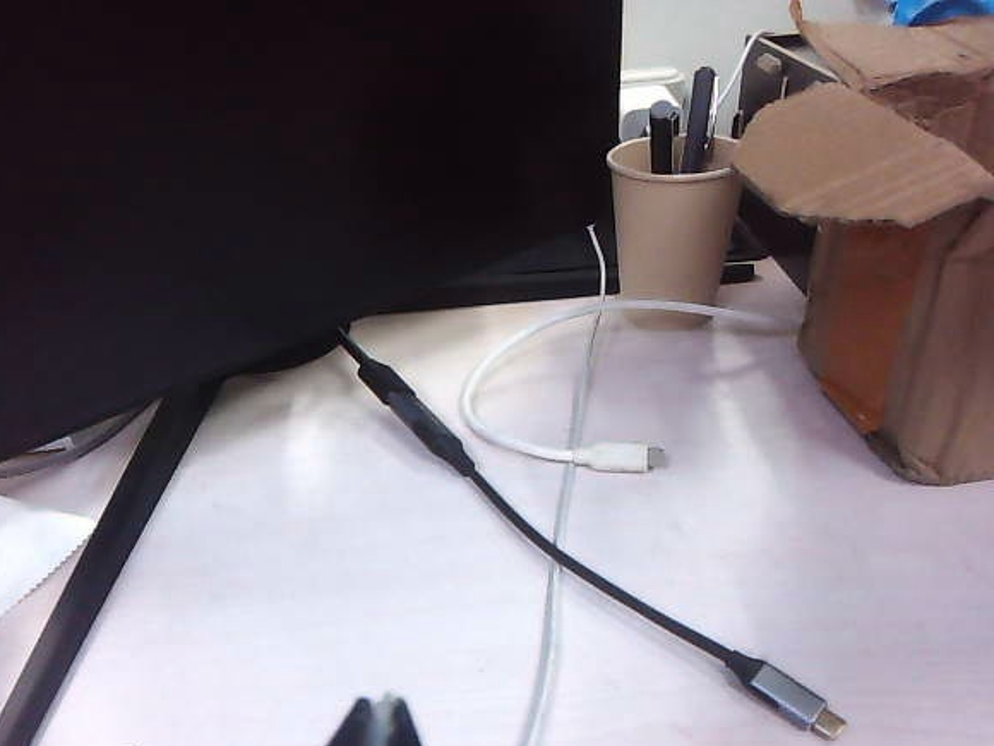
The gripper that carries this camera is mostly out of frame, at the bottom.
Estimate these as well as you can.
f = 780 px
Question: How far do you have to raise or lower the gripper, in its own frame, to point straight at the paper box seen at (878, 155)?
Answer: You'd move 2.7 centimetres up.

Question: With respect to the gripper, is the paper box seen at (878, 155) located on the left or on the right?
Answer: I'd say right.

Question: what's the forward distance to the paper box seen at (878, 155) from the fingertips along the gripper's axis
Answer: That'd be 21.2 centimetres.

